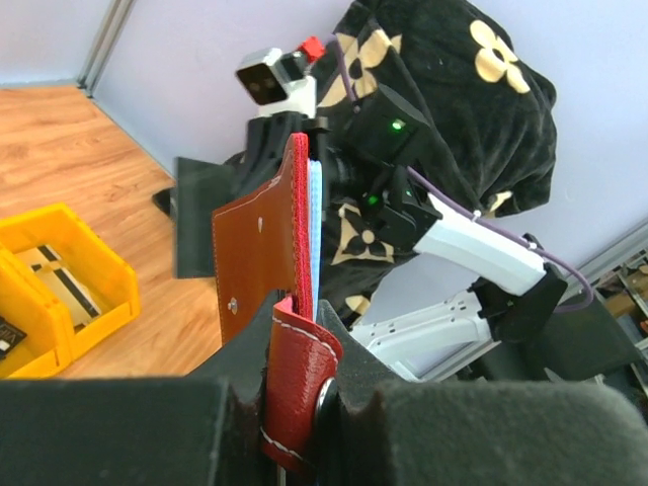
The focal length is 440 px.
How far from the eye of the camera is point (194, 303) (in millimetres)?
714

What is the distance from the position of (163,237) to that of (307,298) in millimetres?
714

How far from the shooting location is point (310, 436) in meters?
0.07

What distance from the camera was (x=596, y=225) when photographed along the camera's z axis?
31.17 inches

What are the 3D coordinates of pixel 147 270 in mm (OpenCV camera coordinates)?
(-287, 45, 694)

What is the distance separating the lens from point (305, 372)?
76 millimetres

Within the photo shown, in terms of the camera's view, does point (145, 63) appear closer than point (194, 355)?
No

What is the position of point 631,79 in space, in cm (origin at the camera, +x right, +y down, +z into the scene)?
(48.0, -25.6, 70.1)

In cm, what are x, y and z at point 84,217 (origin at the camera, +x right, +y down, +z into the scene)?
(-38.5, -4.1, 68.2)

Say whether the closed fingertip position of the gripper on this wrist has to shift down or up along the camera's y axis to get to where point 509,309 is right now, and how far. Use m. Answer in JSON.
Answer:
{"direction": "down", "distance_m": 0.066}

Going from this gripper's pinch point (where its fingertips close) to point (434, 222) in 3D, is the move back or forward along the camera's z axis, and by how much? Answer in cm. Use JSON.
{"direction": "forward", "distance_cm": 32.7}

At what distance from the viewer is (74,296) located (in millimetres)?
563

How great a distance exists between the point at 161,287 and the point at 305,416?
0.67 m

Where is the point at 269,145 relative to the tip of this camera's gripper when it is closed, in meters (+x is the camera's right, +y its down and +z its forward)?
(-0.039, -0.102, 0.218)

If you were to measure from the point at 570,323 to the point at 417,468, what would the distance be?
116.39 inches

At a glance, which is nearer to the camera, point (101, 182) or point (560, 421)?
point (560, 421)

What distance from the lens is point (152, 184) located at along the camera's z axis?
846 mm

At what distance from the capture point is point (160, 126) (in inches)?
37.80

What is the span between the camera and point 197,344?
0.66 m

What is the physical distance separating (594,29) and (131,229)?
31.90 inches

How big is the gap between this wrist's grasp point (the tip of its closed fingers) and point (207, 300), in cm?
62.4

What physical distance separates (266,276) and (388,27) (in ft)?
1.89

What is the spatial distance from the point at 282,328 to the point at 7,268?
1.671 ft

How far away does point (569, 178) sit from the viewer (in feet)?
2.54

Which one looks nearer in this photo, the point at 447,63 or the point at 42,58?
the point at 447,63

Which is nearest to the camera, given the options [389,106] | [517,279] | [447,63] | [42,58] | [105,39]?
[389,106]

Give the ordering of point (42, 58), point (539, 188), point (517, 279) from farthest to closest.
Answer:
1. point (42, 58)
2. point (539, 188)
3. point (517, 279)
